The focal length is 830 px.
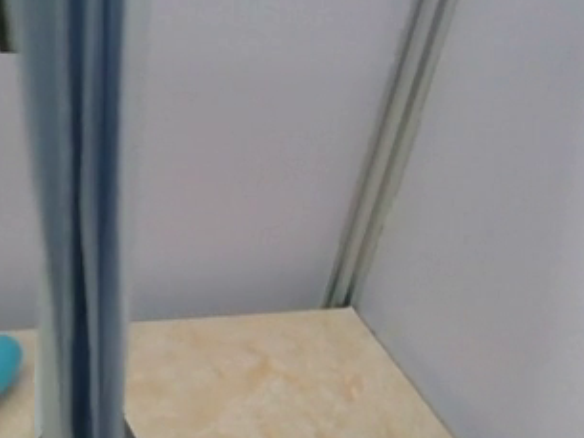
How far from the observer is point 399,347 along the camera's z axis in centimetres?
95.4

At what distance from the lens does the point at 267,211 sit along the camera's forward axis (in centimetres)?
94.1

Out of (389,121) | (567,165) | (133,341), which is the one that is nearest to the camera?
(567,165)

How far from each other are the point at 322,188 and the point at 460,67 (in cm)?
18.9

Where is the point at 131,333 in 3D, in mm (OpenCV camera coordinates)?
(-171, 122, 870)

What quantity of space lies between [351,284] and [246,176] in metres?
0.208

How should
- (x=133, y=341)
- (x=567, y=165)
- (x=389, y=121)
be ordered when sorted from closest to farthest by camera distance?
1. (x=567, y=165)
2. (x=133, y=341)
3. (x=389, y=121)

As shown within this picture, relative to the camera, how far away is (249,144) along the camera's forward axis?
0.889m

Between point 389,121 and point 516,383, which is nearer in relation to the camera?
point 516,383

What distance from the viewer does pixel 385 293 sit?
0.979m

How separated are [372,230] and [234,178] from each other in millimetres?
184

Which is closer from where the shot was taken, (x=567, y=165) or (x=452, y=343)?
(x=567, y=165)

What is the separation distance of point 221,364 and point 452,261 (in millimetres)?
254

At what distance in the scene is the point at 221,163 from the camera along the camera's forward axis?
88.5cm

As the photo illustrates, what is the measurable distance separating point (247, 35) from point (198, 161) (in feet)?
0.444

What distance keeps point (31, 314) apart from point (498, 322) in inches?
18.81

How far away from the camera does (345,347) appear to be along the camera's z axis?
937mm

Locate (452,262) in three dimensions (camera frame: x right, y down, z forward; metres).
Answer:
(0.155, 0.046, 0.879)

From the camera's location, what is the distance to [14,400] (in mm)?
738

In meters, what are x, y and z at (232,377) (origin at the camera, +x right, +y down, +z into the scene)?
(-0.061, 0.163, 0.847)

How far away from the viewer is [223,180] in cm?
89.7

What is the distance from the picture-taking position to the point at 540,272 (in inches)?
30.52

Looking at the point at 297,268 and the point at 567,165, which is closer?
the point at 567,165
